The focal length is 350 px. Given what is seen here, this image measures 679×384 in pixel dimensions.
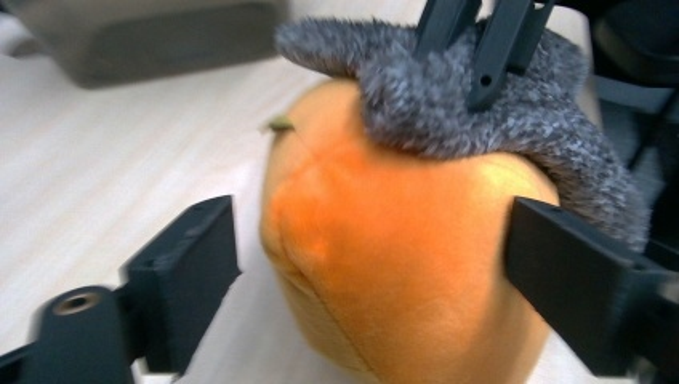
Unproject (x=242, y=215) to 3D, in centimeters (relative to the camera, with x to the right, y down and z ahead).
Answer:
(-6.0, 1.4, 21.6)

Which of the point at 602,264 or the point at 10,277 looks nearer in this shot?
the point at 602,264

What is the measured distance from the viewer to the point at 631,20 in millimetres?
250

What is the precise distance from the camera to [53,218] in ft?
0.71

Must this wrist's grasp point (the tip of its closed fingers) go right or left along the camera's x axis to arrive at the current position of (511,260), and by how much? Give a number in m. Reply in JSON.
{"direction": "right", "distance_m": 0.036}

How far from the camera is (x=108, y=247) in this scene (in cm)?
20.3

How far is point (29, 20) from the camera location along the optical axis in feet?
0.82

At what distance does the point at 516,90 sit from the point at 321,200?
2.80 inches

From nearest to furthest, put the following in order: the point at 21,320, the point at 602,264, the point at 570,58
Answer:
the point at 602,264 → the point at 570,58 → the point at 21,320

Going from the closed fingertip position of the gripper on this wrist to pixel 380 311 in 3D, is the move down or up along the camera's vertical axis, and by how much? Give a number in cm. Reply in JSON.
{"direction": "down", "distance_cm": 2.6}

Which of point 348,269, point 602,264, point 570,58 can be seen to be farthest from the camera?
point 570,58

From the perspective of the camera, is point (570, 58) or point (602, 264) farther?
point (570, 58)

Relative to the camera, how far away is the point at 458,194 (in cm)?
9.8

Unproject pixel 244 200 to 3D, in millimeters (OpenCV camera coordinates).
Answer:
(-61, 5, 223)

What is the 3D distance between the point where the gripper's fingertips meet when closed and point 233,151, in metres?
0.17

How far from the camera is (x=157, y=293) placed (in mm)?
61

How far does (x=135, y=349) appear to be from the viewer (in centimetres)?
6.1

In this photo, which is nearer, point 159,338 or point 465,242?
point 159,338

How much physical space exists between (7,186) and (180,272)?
10.08 inches

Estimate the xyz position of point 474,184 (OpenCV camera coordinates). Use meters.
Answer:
(0.039, -0.002, 0.100)

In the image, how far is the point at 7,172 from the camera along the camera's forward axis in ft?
0.79

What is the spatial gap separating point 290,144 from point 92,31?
25.5 centimetres

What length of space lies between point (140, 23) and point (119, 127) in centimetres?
8.2

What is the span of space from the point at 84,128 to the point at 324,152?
0.838 ft

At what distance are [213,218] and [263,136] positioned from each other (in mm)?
183

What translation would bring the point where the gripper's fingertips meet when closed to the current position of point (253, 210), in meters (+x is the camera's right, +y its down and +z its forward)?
(-0.063, 0.004, 0.104)

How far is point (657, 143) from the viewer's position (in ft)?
3.61
